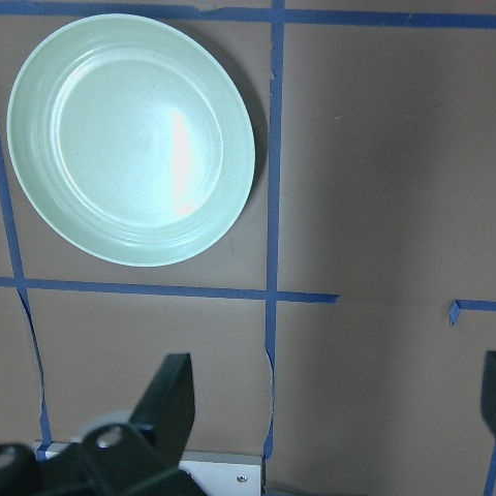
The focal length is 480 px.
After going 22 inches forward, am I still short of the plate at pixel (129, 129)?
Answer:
No
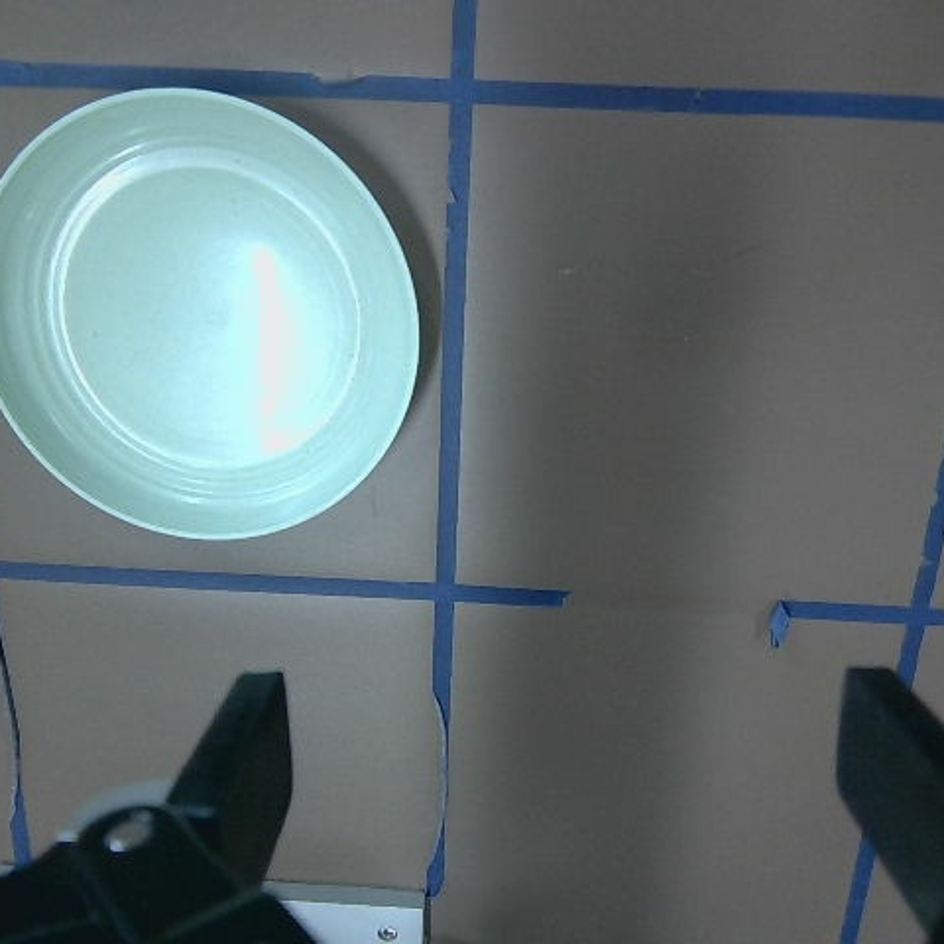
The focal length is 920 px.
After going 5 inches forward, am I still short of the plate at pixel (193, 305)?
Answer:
Yes
